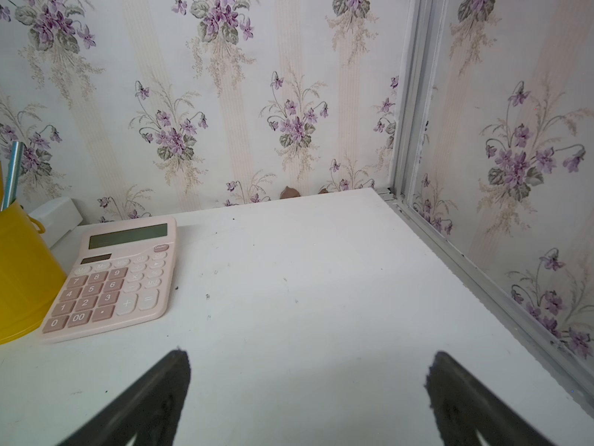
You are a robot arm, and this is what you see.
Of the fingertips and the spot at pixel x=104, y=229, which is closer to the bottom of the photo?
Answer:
The fingertips
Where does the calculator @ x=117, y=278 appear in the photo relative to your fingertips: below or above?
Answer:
Above
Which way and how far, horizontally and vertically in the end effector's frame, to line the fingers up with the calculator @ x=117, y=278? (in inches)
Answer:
Left 8.7 inches; down 4.0 inches
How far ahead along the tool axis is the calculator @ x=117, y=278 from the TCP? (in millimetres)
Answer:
173 millimetres
